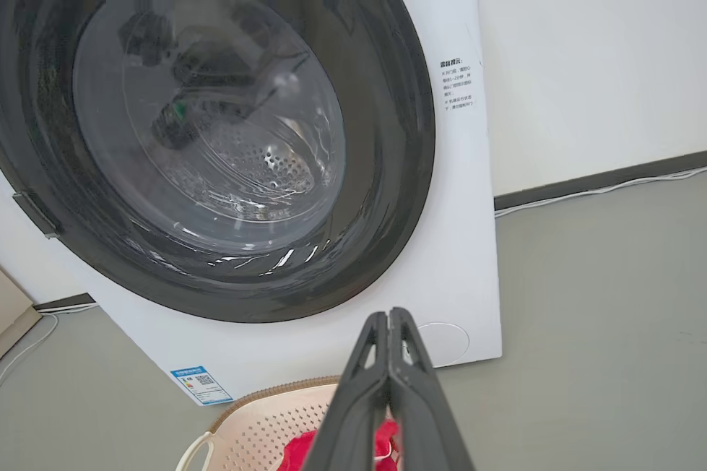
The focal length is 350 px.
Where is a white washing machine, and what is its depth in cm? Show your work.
Position in the image: (237, 141)
Endpoints: (19, 205), (490, 179)
Size in pixels = √((490 − 19)² + (205 − 179)²) = 472 px
Real size ≈ 55.6 cm
Depth = focal length × real size ÷ size in pixels = 350 × 55.6 ÷ 472 = 41.2 cm
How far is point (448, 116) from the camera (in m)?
0.369
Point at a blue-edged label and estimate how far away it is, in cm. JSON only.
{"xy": [205, 389], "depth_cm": 67.1}
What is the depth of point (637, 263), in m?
0.689
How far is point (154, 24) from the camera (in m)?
0.338
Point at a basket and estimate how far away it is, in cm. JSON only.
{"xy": [279, 412], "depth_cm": 55.1}
